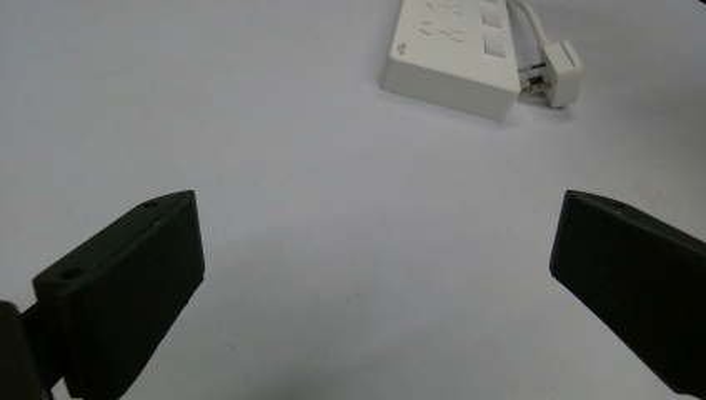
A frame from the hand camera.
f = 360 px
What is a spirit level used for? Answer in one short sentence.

It is used to check whether a surface is perfectly horizontal or vertical.

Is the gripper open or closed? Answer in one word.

Open

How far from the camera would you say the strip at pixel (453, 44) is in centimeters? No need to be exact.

25 cm

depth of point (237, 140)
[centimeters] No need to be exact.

19 cm

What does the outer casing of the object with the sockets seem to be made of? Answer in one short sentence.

It seems to be made of plastic.

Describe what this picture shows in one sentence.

Two dark gripper fingers reach over a plain pale surface, with a white power strip and its plug lying near the top.

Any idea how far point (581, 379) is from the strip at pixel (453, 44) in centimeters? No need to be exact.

21 cm

